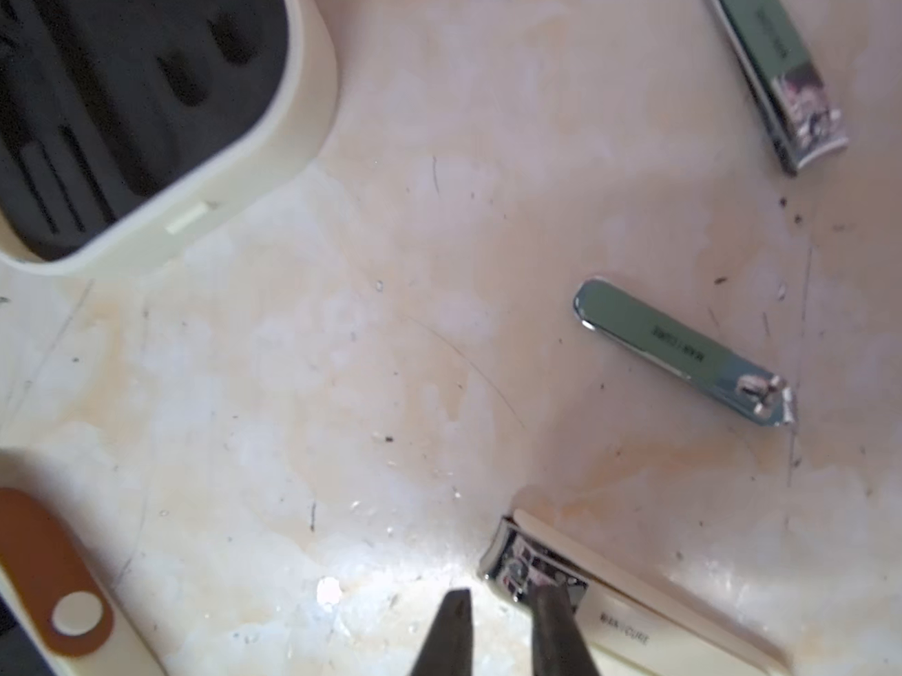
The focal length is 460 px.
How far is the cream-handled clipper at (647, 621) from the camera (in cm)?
12.2
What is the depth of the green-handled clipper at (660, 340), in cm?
11.7
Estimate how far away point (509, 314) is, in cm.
12.8
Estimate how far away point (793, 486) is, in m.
0.122
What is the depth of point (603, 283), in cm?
12.2
